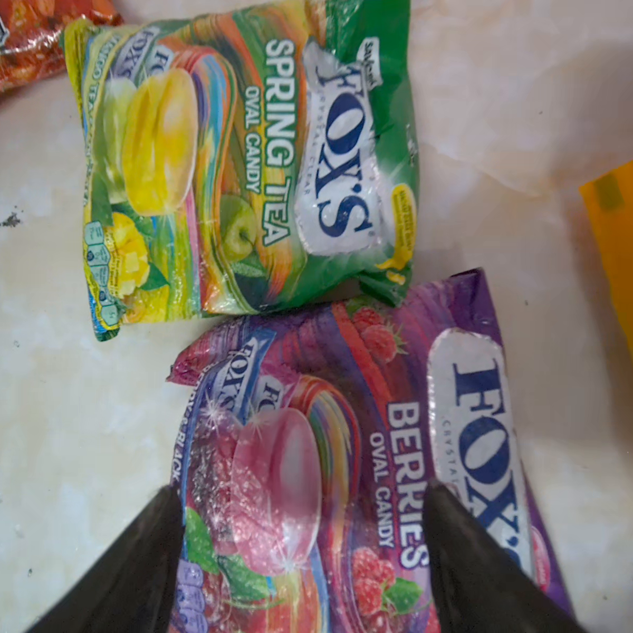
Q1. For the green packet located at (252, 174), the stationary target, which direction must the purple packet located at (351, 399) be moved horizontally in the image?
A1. left

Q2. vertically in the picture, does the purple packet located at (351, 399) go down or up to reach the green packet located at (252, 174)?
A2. up

